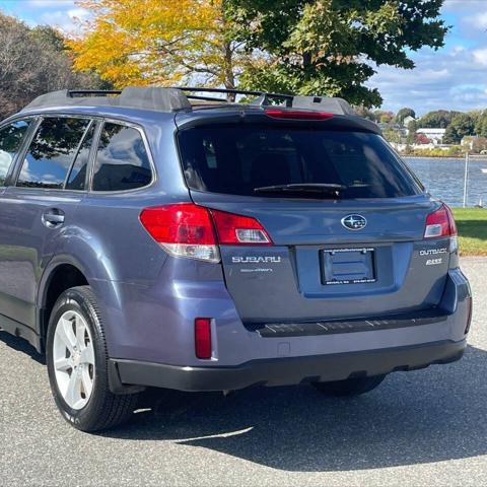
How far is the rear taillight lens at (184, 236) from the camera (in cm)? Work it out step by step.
Opposite edges: (140, 222), (216, 235)
Real span: about 37.1 cm
Apparent span = sqrt((216 - 140)^2 + (235 - 222)^2) = 77 px
Focal length: about 830 px
Distance from the camera = focal length * real span / apparent span = 830 * 37.1 / 77 = 399.9 cm
